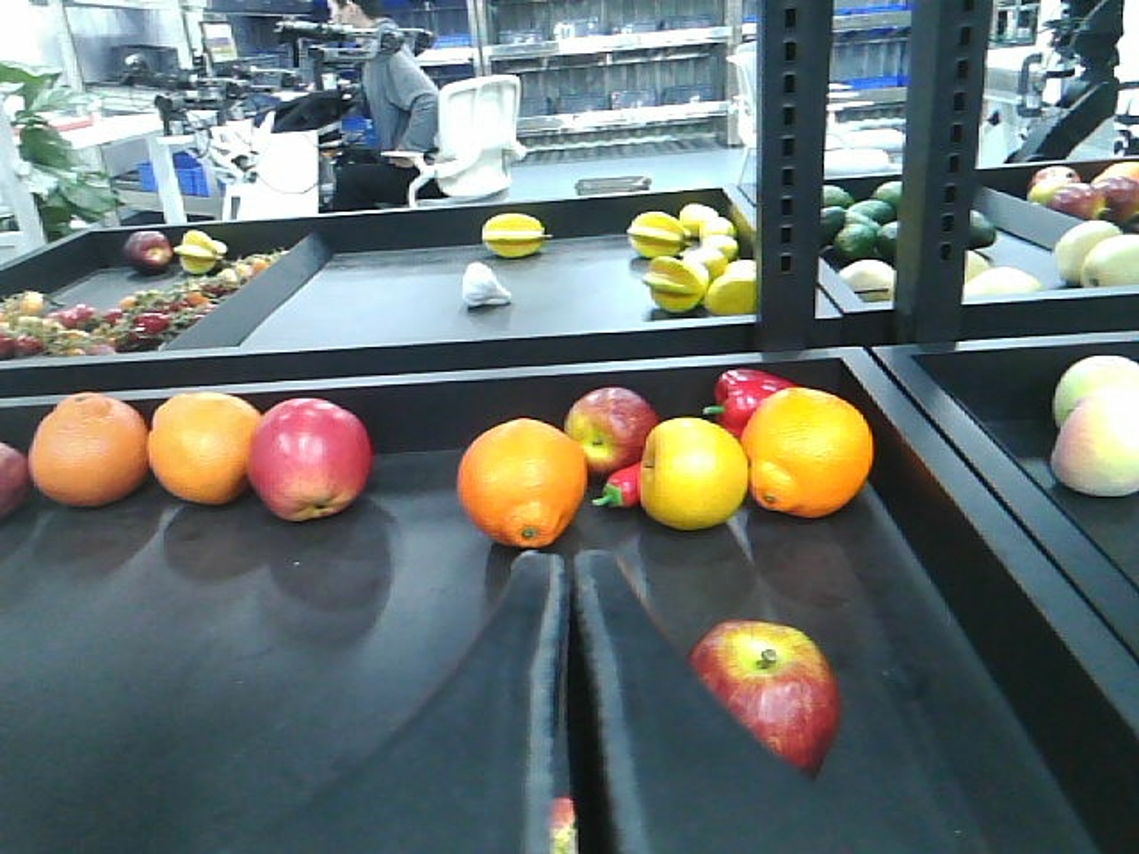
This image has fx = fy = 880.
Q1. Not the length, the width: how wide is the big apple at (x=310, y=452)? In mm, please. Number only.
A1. 93

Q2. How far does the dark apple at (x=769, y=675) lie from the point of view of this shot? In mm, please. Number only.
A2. 399

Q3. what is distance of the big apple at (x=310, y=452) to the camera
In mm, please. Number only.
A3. 676

